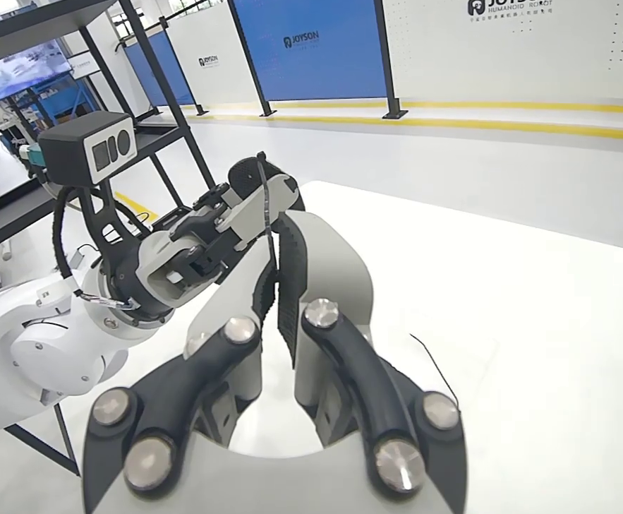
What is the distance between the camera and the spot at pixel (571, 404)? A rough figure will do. 32 centimeters.
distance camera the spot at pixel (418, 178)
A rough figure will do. 184 centimeters.
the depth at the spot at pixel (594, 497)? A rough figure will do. 27 centimeters.
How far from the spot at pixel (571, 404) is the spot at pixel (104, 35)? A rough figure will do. 481 centimeters.
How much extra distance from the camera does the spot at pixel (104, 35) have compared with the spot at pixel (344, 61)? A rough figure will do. 80 centimeters.
